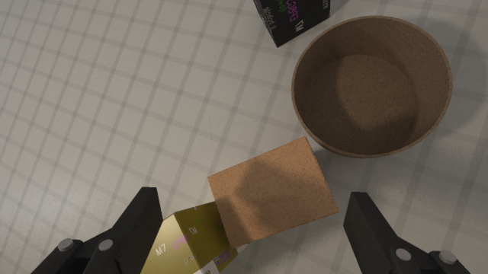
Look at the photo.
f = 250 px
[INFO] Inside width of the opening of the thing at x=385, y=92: 12.5 cm
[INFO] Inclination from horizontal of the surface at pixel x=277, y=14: 90°
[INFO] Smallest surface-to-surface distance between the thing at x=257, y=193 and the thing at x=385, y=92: 0.7 cm
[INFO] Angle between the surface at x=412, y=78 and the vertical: 6°
